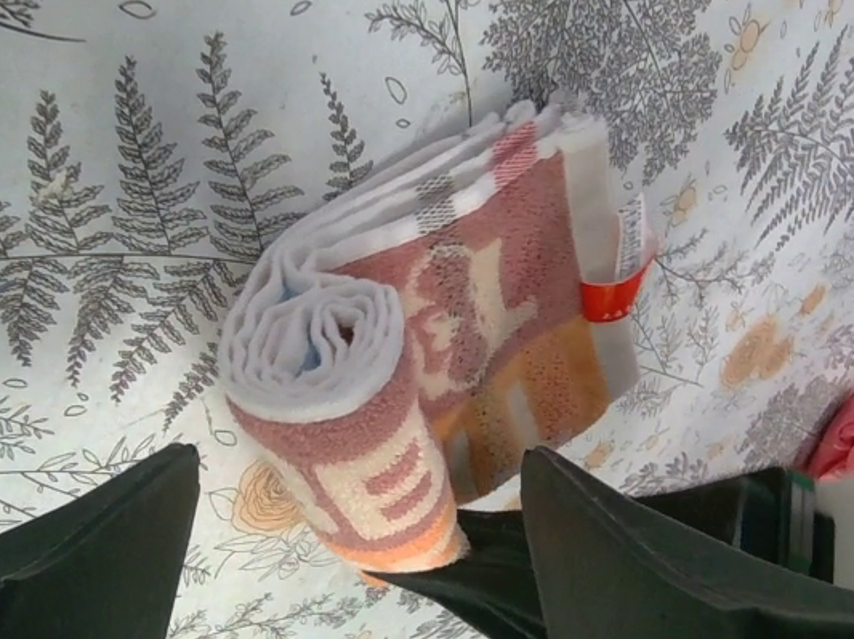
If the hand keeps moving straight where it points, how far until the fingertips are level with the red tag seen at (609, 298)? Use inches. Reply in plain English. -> The approach-axis offset between the TCP and the red tag seen at (609, 298) is 3.4 inches.
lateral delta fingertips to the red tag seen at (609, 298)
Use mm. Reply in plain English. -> The left/right gap between the gripper fingers and the red tag seen at (609, 298) measures 83 millimeters right.
